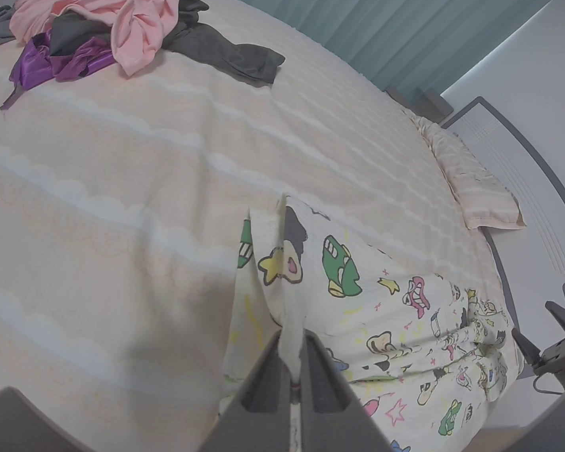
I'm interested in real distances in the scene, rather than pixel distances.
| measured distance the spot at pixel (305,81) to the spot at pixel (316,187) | 293 millimeters |
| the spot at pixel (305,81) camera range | 359 millimeters |
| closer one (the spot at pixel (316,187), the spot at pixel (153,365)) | the spot at pixel (153,365) |
